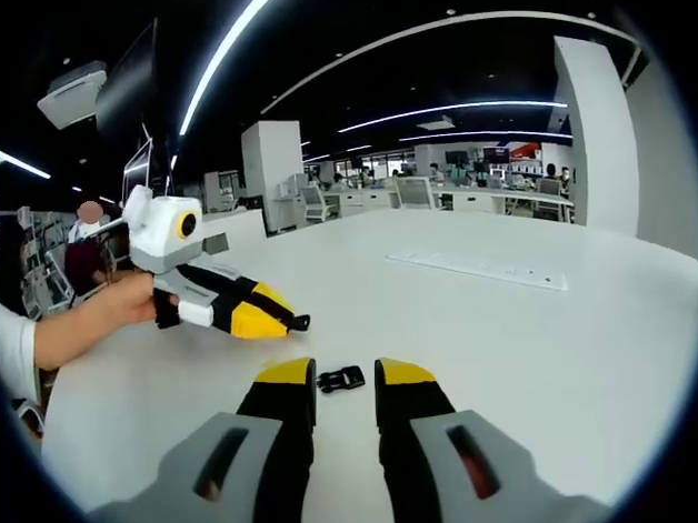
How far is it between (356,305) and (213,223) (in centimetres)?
203.6

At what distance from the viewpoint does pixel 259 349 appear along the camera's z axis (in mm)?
198

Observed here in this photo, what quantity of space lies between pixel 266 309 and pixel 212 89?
4.16 meters

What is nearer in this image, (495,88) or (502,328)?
(502,328)

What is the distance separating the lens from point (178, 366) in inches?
6.48

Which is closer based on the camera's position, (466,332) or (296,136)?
(466,332)

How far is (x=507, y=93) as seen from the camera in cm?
264.8

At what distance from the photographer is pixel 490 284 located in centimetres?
26.3

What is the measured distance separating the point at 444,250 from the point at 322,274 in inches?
8.99

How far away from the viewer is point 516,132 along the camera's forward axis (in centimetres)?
356.1

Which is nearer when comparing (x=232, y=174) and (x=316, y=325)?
(x=316, y=325)

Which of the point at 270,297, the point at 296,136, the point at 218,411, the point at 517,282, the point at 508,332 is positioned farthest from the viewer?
the point at 296,136

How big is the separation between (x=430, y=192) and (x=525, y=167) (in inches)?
125.84

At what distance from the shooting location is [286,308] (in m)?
0.22

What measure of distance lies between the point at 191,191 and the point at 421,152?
567.6cm

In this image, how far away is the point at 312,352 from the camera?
0.625ft

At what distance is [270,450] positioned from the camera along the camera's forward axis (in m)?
0.04

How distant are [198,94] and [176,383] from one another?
3.90m

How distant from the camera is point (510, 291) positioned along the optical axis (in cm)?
23.9

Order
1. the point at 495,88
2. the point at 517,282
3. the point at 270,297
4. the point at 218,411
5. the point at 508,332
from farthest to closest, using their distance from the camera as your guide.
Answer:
the point at 495,88, the point at 517,282, the point at 270,297, the point at 508,332, the point at 218,411

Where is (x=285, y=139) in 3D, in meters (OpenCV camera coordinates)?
(-1.520, -2.919, 4.898)

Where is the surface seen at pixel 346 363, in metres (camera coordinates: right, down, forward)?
(-0.002, 0.082, 0.175)

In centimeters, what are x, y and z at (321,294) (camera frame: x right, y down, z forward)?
(-3.5, 4.3, 29.7)
